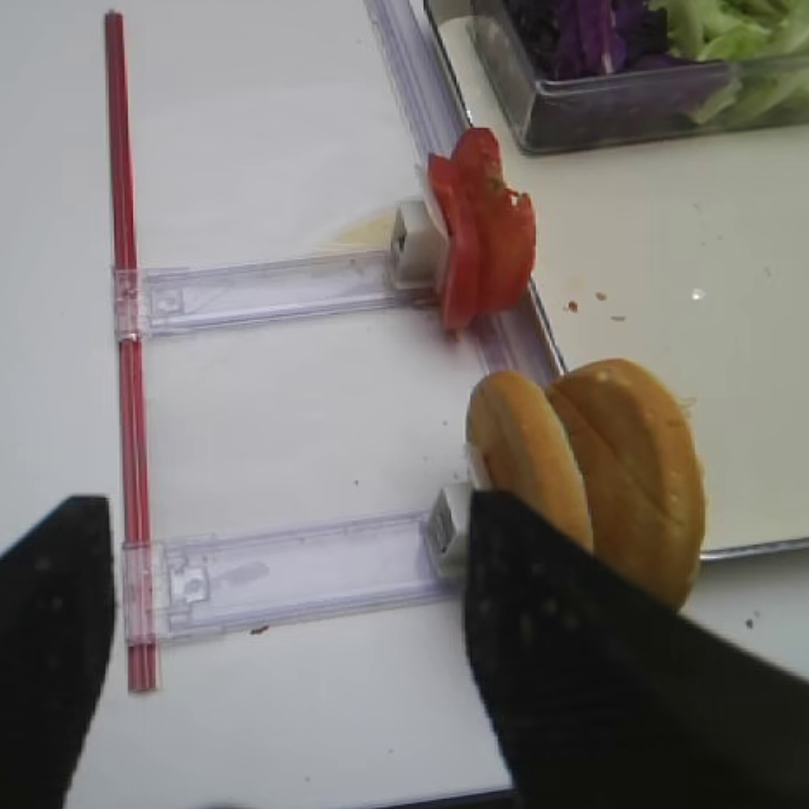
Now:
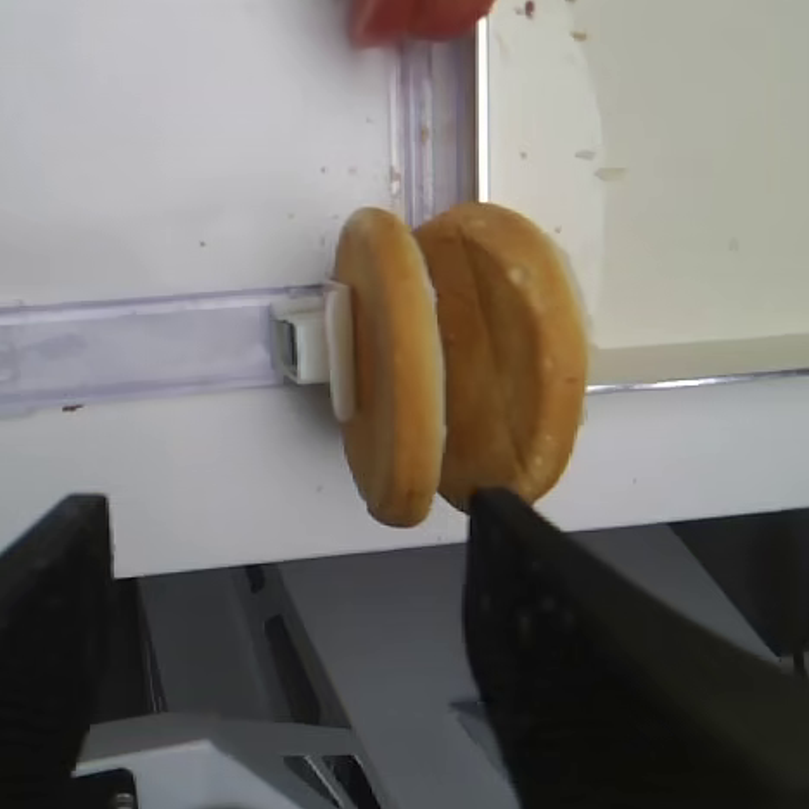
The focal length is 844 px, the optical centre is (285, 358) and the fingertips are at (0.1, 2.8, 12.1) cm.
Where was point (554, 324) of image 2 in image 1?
[643, 390]
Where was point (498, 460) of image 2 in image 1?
[643, 525]
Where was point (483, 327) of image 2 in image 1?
[597, 438]
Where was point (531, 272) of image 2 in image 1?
[614, 369]
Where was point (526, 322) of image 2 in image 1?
[622, 398]
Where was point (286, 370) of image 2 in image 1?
[440, 559]
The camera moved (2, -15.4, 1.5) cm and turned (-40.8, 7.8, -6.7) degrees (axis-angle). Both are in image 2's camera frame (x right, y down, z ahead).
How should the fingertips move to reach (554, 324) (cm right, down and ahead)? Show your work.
Match in image 1: (643, 390)
Lens distortion: small
Without the rotation = (643, 390) rotated by (40.8, -7.8, 6.7) degrees = (613, -246)
Shift in y = -246 - 324 = -570 px
Pixels from centre = -246 - 358 = -604 px
Depth = (focal length * move down - pixels from centre * move ahead) / shift = (844 * (-15.4) - (-604) * 1.5) / (-570) = (-12997.6 - (-906)) / (-570) = -12091.6 / (-570) = 21.2 cm
Right of the camera = (x - centre x) * depth / focal length = (554 - 285) * 21.2 / 844 = 6.8 cm
Down from the camera = (y - centre y) * depth / focal length = (324 - 358) * 21.2 / 844 = -0.9 cm
From the fingertips = (right, down, depth) - fingertips = (6.8, -0.9, 21.2) - (0.1, 2.8, 12.1) = (6.7, -3.7, 9.1) cm
Is that point where the fingertips would close? no
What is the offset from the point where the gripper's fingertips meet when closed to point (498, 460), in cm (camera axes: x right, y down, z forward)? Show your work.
Match in image 1: (643, 525)
Lens distortion: small
Without the rotation = (643, 525) rotated by (40.8, -7.8, 6.7) degrees = (555, -73)
Shift in y = -73 - 460 = -533 px
Pixels from centre = -73 - 358 = -431 px
Depth = (focal length * move down - pixels from centre * move ahead) / shift = (844 * (-15.4) - (-431) * 1.5) / (-533) = (-12997.6 - (-646.5)) / (-533) = -12351.1 / (-533) = 23.2 cm
Right of the camera = (x - centre x) * depth / focal length = (498 - 285) * 23.2 / 844 = 5.9 cm
Down from the camera = (y - centre y) * depth / focal length = (460 - 358) * 23.2 / 844 = 2.8 cm
From the fingertips = (right, down, depth) - fingertips = (5.9, 2.8, 23.2) - (0.1, 2.8, 12.1) = (5.8, 0.0, 11.1) cm
Is that point where the fingertips would close? no
